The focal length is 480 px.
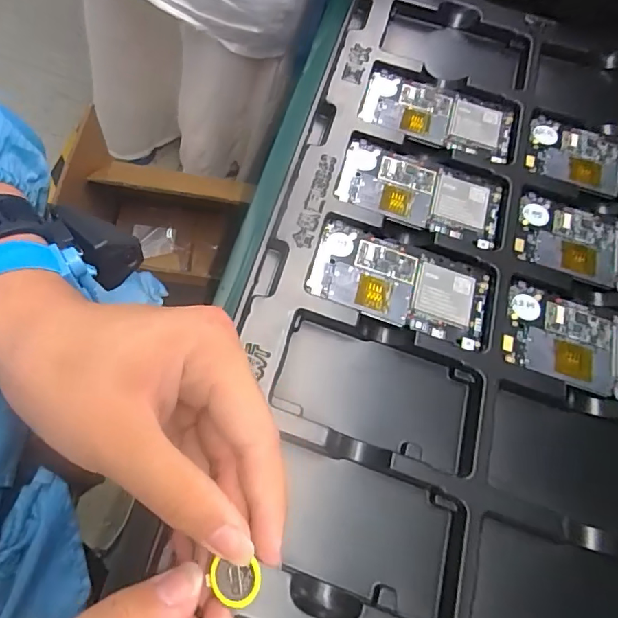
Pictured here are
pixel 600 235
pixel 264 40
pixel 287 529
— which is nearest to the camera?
pixel 287 529

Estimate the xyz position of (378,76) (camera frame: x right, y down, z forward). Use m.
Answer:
(0.059, -0.211, 0.435)

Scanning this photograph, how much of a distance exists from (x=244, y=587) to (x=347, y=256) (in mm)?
237

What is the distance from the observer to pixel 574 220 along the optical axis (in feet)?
1.378

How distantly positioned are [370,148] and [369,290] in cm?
12.9

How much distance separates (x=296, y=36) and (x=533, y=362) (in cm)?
56.9

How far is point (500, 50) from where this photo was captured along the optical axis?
1.597 ft

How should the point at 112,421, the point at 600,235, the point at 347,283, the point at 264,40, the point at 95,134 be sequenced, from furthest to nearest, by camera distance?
the point at 95,134
the point at 264,40
the point at 600,235
the point at 347,283
the point at 112,421

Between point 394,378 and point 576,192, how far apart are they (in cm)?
22.0

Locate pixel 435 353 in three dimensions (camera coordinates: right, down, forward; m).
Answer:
(0.083, 0.029, 0.359)

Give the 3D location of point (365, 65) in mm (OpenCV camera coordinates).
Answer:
(47, -220, 429)

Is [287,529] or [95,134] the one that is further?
[95,134]

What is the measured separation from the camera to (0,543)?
361 mm

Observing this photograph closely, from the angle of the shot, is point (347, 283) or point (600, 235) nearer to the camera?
point (347, 283)

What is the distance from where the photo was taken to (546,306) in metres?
0.389

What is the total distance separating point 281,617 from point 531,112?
0.433 m

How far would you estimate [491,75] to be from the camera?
1.655 ft

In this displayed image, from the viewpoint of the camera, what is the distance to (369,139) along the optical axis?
0.410 meters

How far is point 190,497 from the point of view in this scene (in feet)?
0.589

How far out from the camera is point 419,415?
371 mm

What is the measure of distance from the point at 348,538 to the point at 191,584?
150 millimetres

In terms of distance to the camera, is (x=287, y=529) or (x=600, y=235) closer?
(x=287, y=529)

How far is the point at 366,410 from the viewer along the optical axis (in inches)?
14.68
